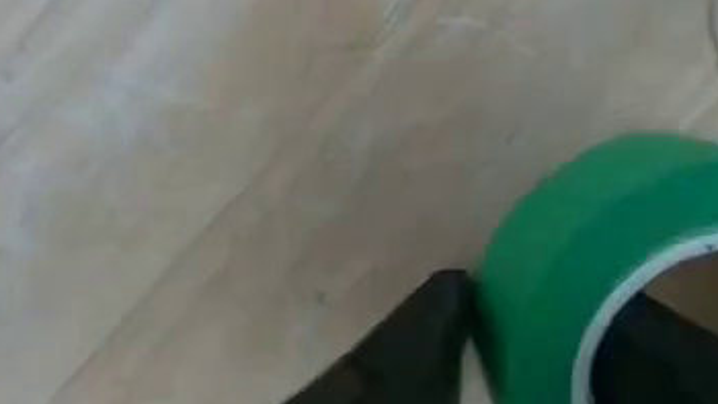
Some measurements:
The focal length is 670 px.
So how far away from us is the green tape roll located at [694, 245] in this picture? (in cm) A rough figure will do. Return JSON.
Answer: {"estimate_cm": 7}
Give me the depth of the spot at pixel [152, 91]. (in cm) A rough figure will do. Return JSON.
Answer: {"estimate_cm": 9}
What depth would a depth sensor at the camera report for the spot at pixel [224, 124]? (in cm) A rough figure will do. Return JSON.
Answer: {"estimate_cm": 9}
